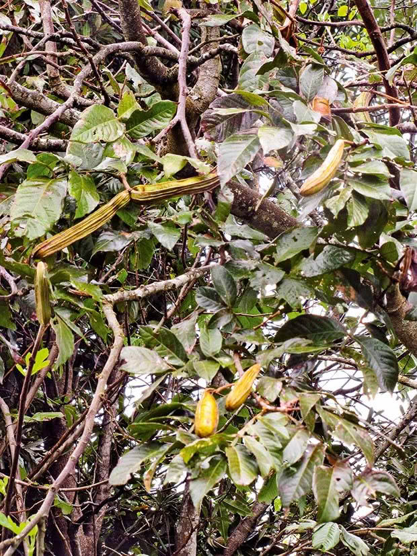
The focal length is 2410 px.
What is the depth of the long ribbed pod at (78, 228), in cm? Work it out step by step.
Edge pixels: (34, 258), (130, 197)
Real size: about 15.3 cm
Size in pixels = sqrt((130 - 34)^2 + (258 - 197)^2) = 114 px
Depth = focal length * real size / size in pixels = 2410 * 15.3 / 114 = 323.4 cm
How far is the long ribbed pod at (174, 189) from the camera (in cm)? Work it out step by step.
Edge pixels: (129, 196), (219, 180)
Real size: about 12.4 cm
Size in pixels = sqrt((219 - 129)^2 + (196 - 180)^2) = 91 px
Depth = focal length * real size / size in pixels = 2410 * 12.4 / 91 = 328.4 cm
